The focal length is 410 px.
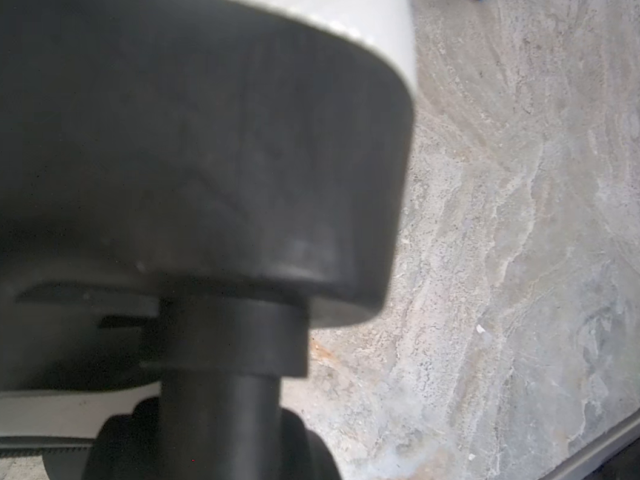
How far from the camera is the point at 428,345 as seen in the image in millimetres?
322

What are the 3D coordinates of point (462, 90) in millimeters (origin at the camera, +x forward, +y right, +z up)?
(399, 109, 116)

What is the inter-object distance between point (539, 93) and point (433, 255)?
19.3 cm

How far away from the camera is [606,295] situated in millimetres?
418

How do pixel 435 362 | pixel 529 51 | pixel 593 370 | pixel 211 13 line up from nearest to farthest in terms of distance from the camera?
pixel 211 13 < pixel 435 362 < pixel 593 370 < pixel 529 51

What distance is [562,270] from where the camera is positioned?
0.40 meters

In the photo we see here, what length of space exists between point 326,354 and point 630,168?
1.140 feet

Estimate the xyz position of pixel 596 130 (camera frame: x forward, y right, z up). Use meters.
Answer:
(0.463, 0.232, 0.090)

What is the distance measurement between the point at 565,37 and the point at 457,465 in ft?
1.25

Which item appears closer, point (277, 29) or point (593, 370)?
point (277, 29)

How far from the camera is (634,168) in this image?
474 mm

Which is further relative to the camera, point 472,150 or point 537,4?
point 537,4

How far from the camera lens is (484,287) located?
0.36 meters

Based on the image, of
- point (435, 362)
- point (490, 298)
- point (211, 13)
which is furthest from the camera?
point (490, 298)

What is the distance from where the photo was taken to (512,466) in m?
0.33

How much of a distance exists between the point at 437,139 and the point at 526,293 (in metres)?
0.13

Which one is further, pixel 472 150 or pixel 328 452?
pixel 472 150

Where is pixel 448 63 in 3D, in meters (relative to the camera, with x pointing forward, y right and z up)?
(0.399, 0.098, 0.137)

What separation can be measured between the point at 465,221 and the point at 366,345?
5.14 inches

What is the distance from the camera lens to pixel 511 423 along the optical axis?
1.119 feet

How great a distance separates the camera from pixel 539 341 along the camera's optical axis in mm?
372

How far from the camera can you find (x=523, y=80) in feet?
1.43

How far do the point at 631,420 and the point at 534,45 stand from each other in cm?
30.4
